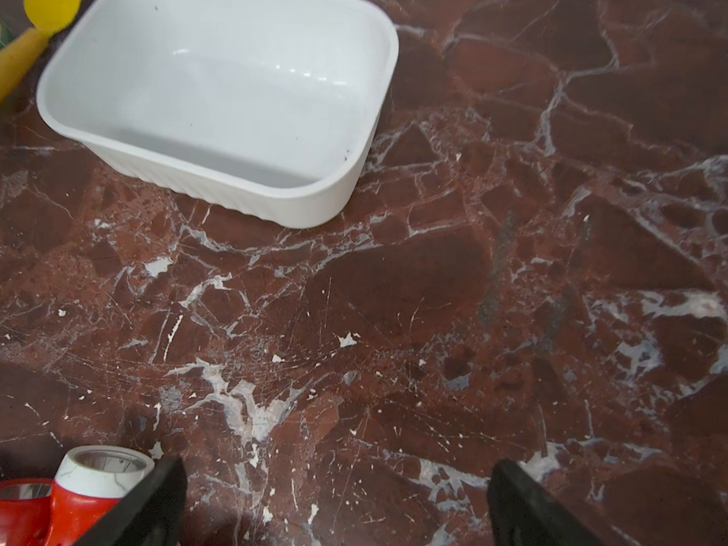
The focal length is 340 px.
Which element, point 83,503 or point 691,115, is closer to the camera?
point 83,503

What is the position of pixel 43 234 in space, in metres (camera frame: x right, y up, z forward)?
(-0.268, 0.030, 0.262)

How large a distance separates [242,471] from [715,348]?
313mm

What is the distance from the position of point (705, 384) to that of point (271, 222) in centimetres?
30.7

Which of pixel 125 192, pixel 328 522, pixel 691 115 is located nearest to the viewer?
pixel 328 522

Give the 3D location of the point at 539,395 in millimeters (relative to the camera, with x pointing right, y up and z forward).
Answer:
(111, -73, 230)

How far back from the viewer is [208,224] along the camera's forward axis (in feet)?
0.878

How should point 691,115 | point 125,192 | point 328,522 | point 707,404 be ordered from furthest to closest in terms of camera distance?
point 691,115 > point 125,192 > point 707,404 > point 328,522

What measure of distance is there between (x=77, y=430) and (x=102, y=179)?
191 millimetres

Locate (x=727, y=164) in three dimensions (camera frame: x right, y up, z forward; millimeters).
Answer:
(274, 77, 289)

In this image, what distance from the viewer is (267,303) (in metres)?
0.246

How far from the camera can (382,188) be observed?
0.280 metres

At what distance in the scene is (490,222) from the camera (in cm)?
27.1

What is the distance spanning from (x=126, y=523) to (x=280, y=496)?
6.40 inches

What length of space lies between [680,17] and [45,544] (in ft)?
1.948

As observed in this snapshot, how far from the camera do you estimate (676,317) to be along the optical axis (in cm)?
24.9

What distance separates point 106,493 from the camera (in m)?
0.168

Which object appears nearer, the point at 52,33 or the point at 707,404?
the point at 707,404

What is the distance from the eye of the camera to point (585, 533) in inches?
2.80

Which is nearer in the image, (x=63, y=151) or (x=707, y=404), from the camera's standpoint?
(x=707, y=404)

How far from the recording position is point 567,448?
220 mm

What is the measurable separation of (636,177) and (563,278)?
103 mm

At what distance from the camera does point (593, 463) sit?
21.8 cm
